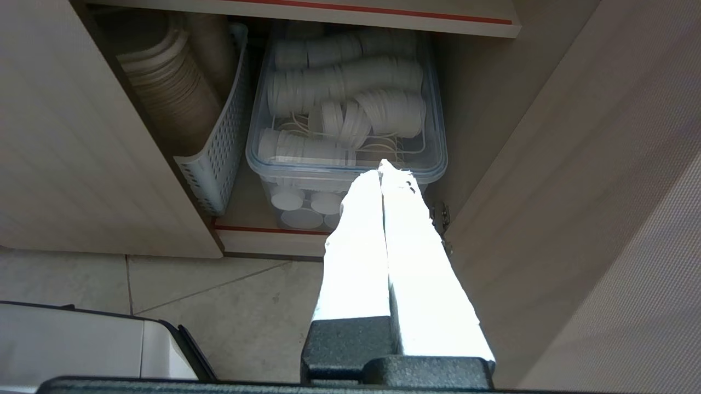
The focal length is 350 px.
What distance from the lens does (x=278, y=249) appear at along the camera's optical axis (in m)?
0.701

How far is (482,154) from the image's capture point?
18.19 inches

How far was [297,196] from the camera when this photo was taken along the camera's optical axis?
0.609 meters

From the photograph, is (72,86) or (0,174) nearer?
(72,86)

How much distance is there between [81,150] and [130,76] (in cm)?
11.9

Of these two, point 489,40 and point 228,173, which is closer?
point 489,40

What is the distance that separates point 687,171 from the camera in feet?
0.615

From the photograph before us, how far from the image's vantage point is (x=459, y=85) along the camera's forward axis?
554 mm

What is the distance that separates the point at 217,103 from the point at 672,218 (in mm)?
605

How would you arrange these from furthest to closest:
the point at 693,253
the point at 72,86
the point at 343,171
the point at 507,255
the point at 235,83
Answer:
the point at 235,83 → the point at 343,171 → the point at 507,255 → the point at 72,86 → the point at 693,253

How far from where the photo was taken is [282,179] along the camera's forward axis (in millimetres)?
549

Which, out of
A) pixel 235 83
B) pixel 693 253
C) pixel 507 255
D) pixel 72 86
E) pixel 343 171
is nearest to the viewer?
pixel 693 253

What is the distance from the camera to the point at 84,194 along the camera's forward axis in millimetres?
494

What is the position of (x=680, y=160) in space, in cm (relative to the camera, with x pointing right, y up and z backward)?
(18.2, 2.2, -19.1)

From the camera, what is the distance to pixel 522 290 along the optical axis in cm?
36.1

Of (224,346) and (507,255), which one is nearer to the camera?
(507,255)

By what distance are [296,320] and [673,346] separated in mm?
595

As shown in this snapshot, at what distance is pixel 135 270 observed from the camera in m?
0.722

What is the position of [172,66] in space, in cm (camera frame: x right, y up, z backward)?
(-25.0, 18.6, -48.7)

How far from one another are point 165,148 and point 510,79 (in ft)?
1.351

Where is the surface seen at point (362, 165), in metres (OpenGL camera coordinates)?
(0.017, 0.052, -0.538)

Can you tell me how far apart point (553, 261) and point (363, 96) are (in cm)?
40.9

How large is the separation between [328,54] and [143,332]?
53.8cm
